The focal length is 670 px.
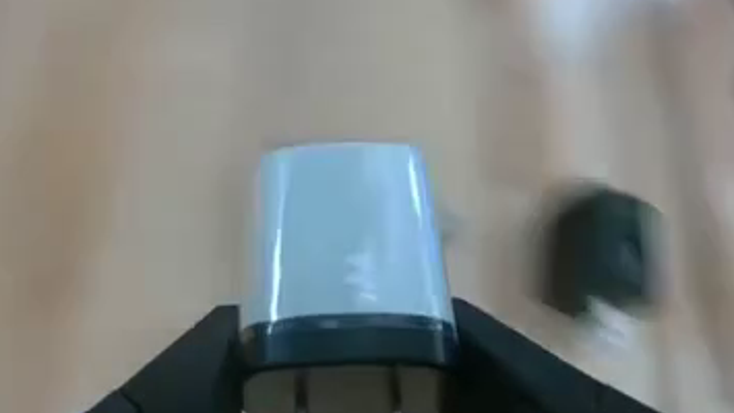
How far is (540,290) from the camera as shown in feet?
0.83

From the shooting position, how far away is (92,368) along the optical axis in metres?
0.18

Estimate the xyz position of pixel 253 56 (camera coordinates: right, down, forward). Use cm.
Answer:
(-4.3, -5.6, 24.7)

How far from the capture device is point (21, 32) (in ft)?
0.69

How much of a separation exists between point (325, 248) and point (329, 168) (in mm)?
13

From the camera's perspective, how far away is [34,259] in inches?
7.29

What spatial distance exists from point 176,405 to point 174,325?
13.4 centimetres

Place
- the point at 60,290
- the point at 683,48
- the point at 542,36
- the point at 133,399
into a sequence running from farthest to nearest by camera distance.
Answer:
the point at 683,48 > the point at 542,36 > the point at 60,290 > the point at 133,399

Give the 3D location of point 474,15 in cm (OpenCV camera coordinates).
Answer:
(4.7, -8.5, 30.7)

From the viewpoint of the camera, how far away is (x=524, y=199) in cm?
27.5

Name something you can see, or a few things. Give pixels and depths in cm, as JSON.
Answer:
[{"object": "white wall charger", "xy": [344, 255], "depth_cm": 8.8}]

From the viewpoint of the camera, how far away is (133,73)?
0.22m

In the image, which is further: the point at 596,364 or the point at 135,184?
the point at 596,364

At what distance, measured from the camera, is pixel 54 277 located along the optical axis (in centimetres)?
18.6

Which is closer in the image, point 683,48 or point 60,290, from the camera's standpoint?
point 60,290

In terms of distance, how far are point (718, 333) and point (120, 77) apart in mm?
254

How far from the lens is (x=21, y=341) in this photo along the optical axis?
176mm

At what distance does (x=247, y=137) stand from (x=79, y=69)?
0.06 meters
